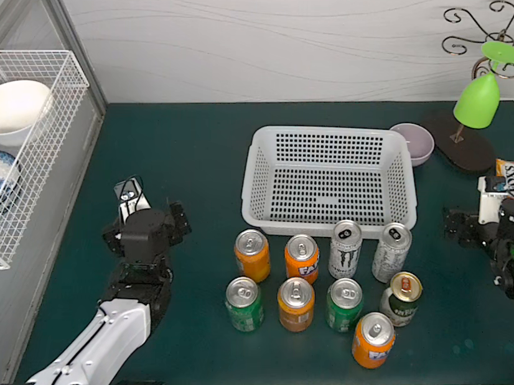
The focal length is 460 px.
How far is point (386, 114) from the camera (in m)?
1.24
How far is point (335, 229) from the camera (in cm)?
83.9
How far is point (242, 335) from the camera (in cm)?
85.6
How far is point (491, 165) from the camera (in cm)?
110.8
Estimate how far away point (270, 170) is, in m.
1.09
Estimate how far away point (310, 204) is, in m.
1.04
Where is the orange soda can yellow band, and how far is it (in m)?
(253, 252), 0.845 m
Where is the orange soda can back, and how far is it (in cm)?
(297, 295), 78.8 cm
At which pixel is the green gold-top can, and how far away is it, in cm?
(398, 300), 78.8 cm
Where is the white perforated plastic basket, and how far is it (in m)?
(292, 171), 1.102 m
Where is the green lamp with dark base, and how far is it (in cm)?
(470, 148), 114.0 cm
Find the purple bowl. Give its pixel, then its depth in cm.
(420, 140), 112.1 cm
